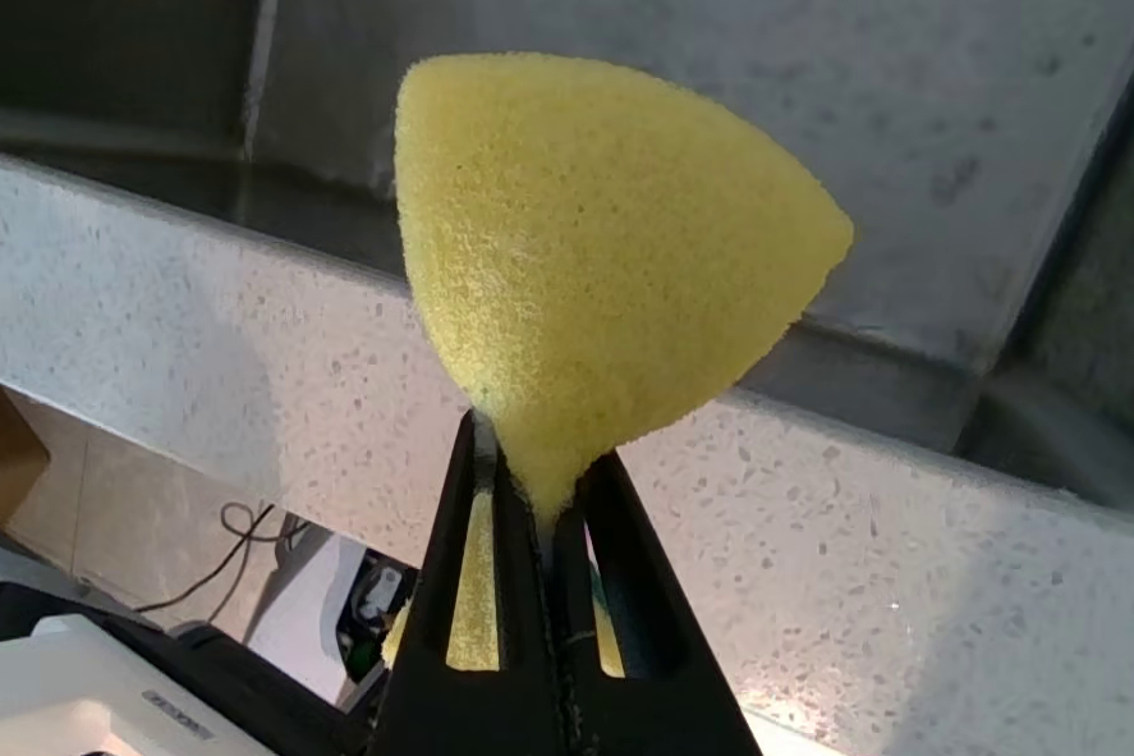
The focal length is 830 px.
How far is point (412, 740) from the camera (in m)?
0.079
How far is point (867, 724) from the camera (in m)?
0.271
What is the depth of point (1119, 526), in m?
0.239
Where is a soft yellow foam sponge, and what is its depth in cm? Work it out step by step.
Position in the image: (628, 241)
Opposite edges: (456, 56), (714, 395)
Size in pixels = sqrt((714 - 456)**2 + (395 - 56)**2) = 426 px
Physical size ~ 5.6 cm
Depth = focal length * physical size / size in pixels = 830 * 5.6 / 426 = 10.9 cm
